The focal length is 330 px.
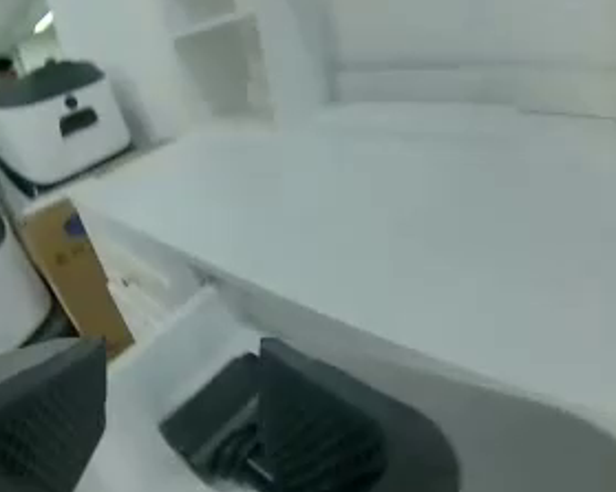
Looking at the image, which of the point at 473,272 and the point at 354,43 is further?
the point at 354,43

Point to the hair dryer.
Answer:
(219, 426)

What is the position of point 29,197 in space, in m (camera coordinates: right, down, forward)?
(-0.974, -0.136, 0.902)

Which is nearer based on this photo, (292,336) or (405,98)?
(292,336)

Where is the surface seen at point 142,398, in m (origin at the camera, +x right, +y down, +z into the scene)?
(-0.169, 0.178, 0.335)

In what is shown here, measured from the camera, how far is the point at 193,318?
0.373m

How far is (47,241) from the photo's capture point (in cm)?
71.6

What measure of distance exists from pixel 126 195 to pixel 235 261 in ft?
0.993

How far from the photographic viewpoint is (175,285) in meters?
0.457

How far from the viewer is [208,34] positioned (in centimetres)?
71.0

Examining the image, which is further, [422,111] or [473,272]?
[422,111]

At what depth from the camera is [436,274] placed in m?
0.330

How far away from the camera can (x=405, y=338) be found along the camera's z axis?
28.0 cm

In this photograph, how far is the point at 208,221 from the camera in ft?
1.409

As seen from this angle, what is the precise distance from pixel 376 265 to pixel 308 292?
0.073 m

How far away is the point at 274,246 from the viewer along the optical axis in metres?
0.381

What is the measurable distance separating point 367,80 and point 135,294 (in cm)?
68.3

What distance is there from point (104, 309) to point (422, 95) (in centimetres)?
105.4
